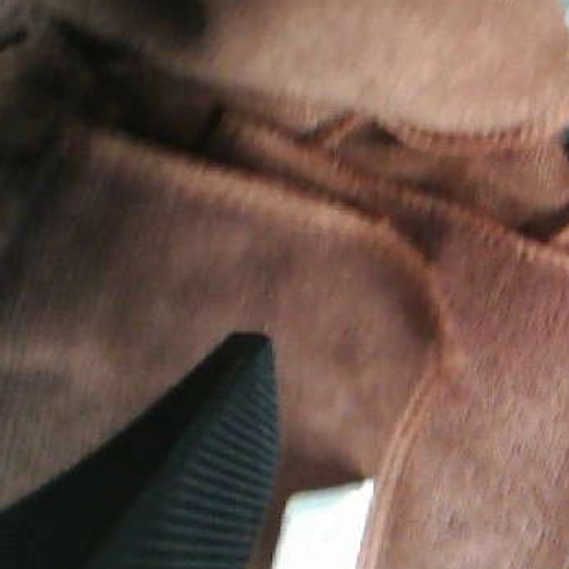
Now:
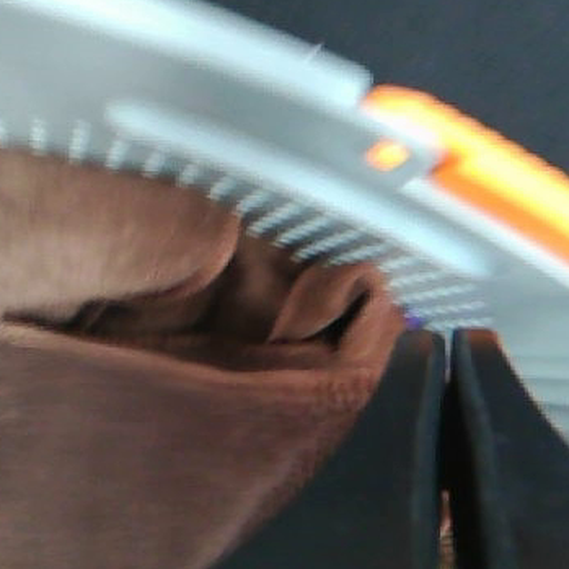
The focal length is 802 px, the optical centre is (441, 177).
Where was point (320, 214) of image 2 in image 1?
out of view
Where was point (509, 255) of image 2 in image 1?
out of view
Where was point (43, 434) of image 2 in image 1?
[281, 293]
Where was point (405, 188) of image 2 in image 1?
out of view
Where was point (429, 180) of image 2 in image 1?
out of view
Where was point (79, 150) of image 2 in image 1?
out of view
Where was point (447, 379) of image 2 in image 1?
on the gripper
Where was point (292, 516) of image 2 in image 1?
on the gripper
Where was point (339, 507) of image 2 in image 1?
on the gripper
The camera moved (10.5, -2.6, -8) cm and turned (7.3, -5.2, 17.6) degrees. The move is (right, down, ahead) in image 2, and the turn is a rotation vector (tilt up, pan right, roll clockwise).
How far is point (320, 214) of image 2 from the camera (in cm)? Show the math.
Same point in image 1: out of view, so can't triangulate
Depth ≈ 24.0 cm
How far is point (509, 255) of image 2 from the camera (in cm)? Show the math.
Same point in image 1: out of view, so can't triangulate
Depth ≈ 21.7 cm
